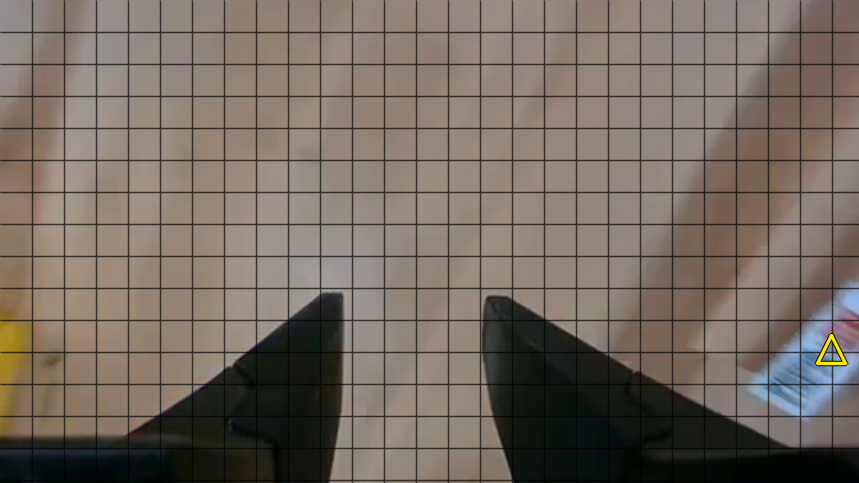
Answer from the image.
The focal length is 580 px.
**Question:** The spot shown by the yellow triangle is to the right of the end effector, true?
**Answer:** yes

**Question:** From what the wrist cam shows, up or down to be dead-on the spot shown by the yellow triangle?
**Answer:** down

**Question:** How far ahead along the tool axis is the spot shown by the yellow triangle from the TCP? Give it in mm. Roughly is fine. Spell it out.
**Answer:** one hundred twenty millimetres

